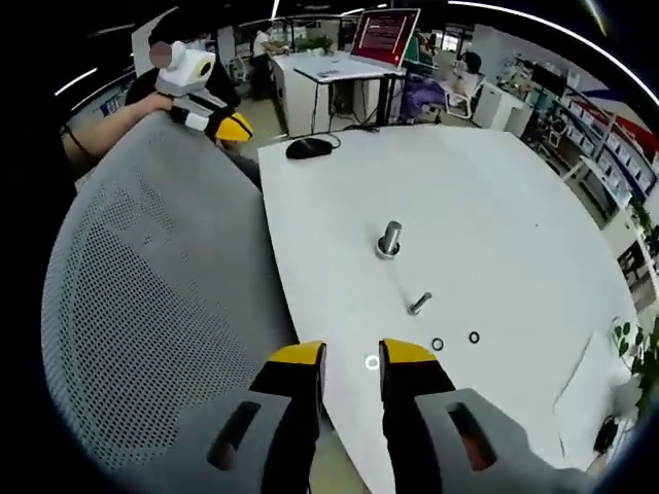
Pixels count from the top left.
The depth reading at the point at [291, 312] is 0.28 meters.
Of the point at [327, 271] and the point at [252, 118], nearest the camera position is the point at [327, 271].
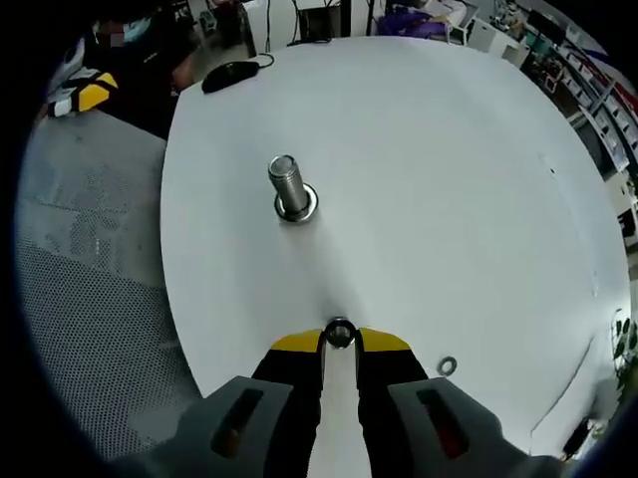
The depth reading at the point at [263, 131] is 0.22 meters.
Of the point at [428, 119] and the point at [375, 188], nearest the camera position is the point at [375, 188].
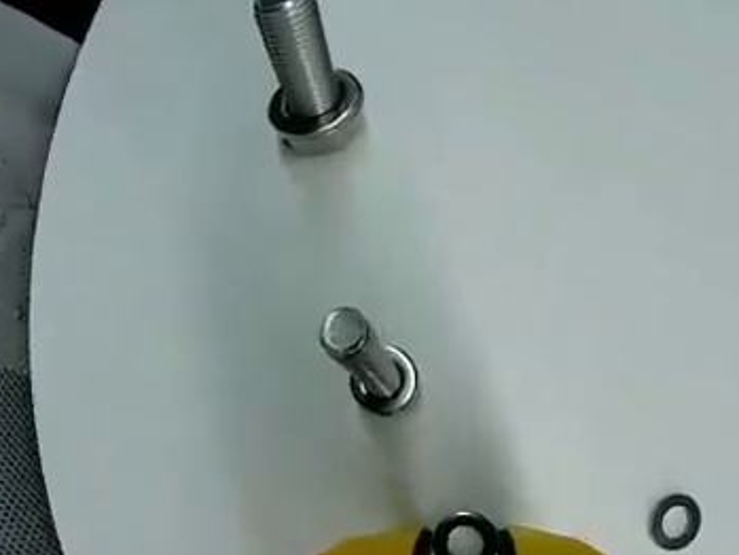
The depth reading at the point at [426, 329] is 0.14 meters.
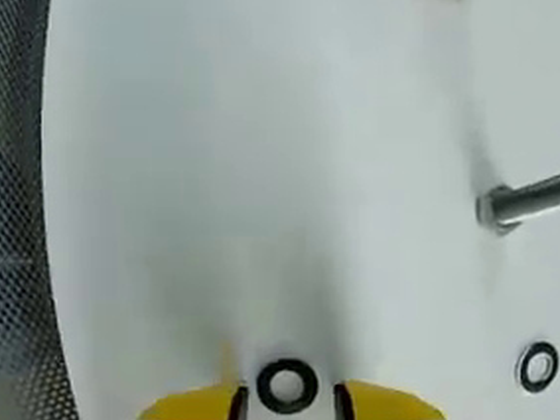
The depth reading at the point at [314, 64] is 0.14 meters.
